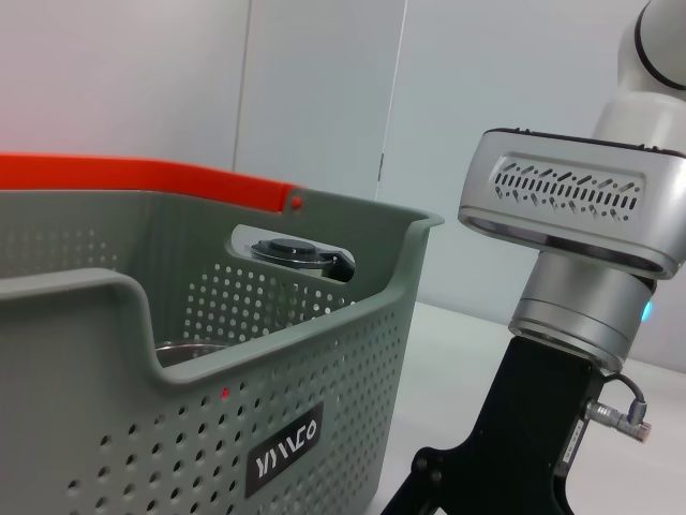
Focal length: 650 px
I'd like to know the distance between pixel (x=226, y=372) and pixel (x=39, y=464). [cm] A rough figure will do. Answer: 7cm
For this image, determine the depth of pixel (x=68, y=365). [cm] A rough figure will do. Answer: 17cm
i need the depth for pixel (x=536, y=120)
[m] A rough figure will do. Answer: 0.87m
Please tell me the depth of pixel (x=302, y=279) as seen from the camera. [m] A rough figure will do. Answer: 0.48m
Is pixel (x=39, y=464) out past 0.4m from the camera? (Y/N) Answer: N
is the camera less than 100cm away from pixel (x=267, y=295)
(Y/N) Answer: Y
